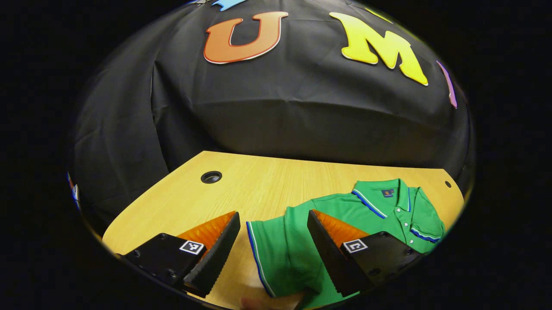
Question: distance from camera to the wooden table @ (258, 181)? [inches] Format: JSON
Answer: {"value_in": 11.0}

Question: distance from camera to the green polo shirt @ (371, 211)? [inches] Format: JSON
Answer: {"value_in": 7.1}

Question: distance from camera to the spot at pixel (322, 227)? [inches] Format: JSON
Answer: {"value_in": 4.1}

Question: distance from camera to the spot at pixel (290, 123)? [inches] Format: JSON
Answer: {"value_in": 13.5}

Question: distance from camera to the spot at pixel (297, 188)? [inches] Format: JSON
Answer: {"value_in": 10.1}

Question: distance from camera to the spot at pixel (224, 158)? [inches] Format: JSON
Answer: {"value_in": 14.7}

